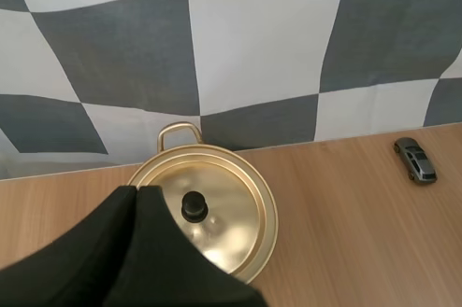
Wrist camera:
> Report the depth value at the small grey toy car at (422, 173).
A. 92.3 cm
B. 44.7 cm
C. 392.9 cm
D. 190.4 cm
B
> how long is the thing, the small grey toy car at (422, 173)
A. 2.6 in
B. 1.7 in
A
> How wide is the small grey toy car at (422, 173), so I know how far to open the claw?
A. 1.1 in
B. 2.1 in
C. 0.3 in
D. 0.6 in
A
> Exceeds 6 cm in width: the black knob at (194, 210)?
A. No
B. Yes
A
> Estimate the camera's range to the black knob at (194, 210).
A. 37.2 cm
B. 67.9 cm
A
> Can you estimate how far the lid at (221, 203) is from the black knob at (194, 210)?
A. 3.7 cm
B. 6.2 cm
A
